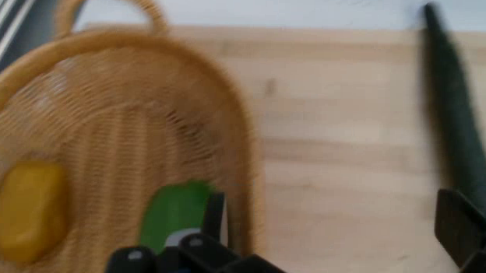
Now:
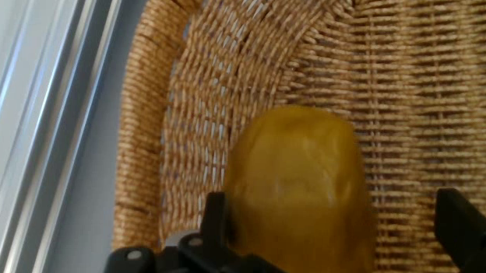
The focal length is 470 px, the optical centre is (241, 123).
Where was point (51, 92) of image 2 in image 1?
out of view
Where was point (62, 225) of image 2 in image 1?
out of view
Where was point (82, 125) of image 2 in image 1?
out of view
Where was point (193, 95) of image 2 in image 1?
out of view
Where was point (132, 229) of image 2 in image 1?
out of view
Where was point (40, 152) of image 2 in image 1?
out of view
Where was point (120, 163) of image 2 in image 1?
out of view
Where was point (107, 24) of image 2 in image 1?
out of view
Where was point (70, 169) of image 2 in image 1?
out of view
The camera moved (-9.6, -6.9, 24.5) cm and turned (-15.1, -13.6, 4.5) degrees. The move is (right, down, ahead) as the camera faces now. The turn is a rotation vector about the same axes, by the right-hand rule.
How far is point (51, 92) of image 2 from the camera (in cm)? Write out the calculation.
In image 1: out of view, so can't triangulate
Depth by eye ≈ 34.7 cm
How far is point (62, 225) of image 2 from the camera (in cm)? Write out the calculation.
In image 1: out of view, so can't triangulate
Depth by eye ≈ 36.1 cm
